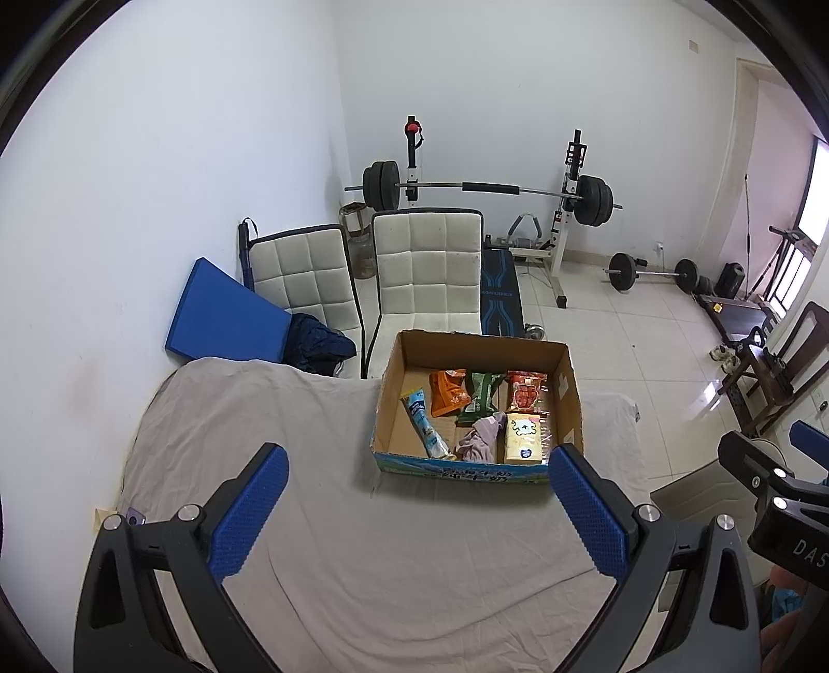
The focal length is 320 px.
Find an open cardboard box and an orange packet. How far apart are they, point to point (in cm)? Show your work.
Open cardboard box: at (569, 394), depth ≈ 52.8 cm
Orange packet: at (448, 392), depth ≈ 59.2 cm
Gap across the image ≈ 21.6 cm
Depth gap = 59.2 - 52.8 = 6.4 cm
Distance = √(gap across the image² + depth gap²) = √(21.6² + 6.4²) = 22.5 cm
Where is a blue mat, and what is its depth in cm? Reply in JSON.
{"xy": [223, 311], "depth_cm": 82.1}
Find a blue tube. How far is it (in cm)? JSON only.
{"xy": [424, 423], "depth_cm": 56.4}
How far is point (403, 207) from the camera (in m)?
1.837
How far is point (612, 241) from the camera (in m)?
2.030
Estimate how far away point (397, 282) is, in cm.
116.7
